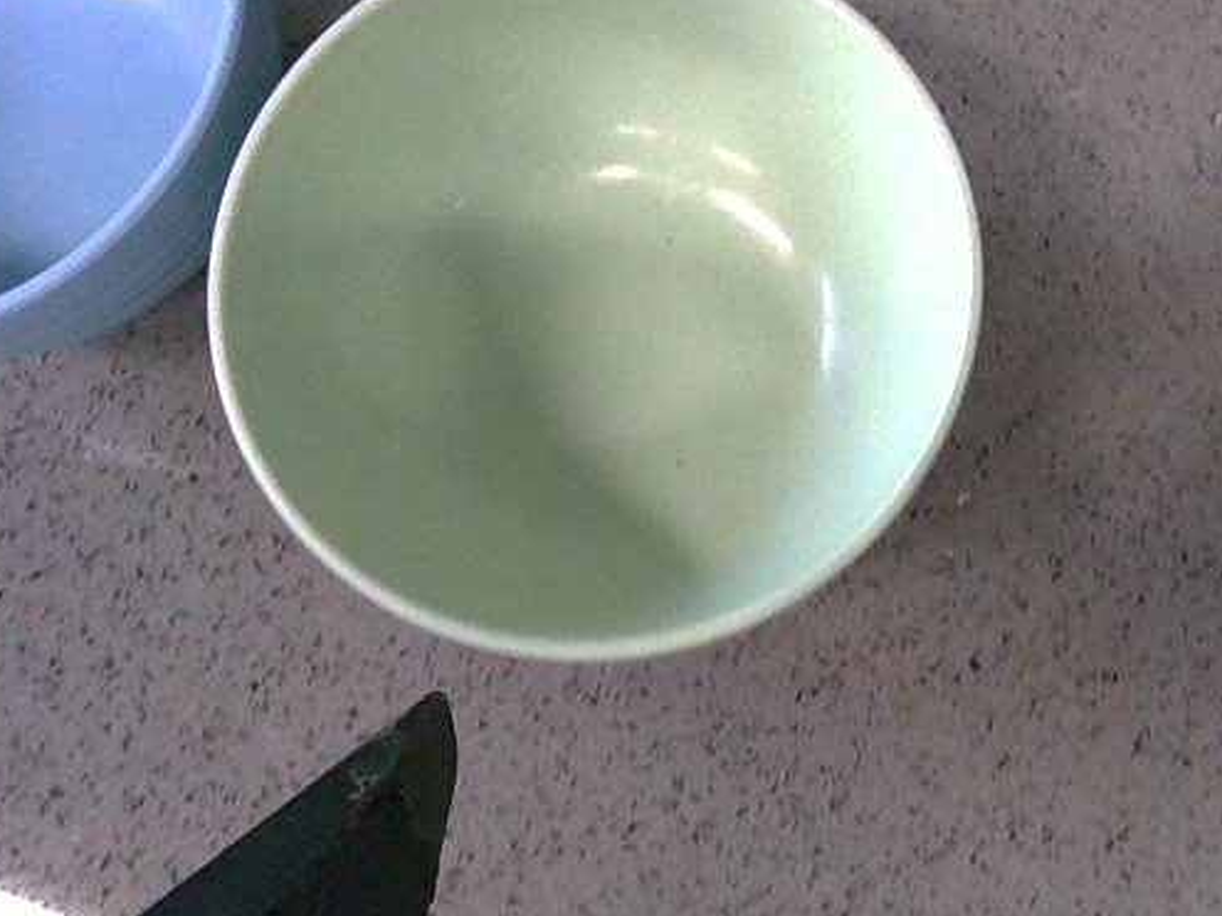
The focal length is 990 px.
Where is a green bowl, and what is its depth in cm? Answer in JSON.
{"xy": [598, 240], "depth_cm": 22.7}
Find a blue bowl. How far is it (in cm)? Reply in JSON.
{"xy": [122, 33], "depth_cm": 23.6}
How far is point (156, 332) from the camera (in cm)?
22.7
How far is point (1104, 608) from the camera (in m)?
0.22
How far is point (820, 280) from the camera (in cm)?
22.2
